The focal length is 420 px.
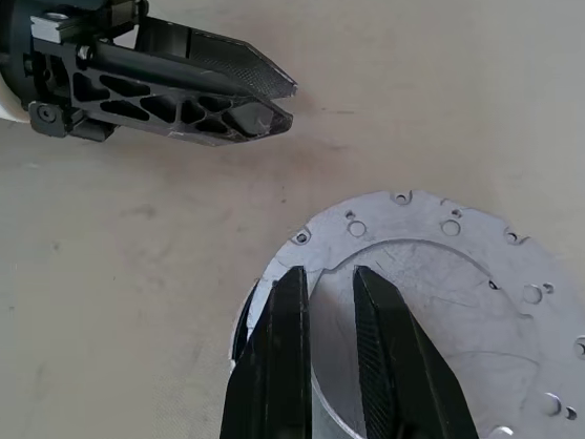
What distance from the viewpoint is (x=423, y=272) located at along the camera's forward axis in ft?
0.35

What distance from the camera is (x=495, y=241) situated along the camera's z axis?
4.15 inches

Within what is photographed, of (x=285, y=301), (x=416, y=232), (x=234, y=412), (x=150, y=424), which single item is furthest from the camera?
(x=150, y=424)

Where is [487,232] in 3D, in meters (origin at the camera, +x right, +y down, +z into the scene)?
(0.049, 0.003, 0.106)

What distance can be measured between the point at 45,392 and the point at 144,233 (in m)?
0.07

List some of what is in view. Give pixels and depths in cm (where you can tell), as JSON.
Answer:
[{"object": "lid", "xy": [444, 314], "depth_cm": 10.3}, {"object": "motor housing", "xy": [248, 319]}]

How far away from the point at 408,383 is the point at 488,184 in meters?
0.14

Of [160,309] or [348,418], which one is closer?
[348,418]

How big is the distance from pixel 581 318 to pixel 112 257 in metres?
0.17

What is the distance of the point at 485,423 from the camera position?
90 mm

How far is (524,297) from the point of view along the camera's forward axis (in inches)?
3.98

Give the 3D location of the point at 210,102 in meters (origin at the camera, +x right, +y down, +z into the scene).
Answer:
(-0.027, -0.039, 0.136)

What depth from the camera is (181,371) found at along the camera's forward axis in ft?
0.51

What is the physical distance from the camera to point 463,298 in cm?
10.4

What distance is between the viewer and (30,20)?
127 mm

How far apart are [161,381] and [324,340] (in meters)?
0.08

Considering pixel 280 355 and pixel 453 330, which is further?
pixel 453 330

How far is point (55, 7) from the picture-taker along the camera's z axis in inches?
5.08
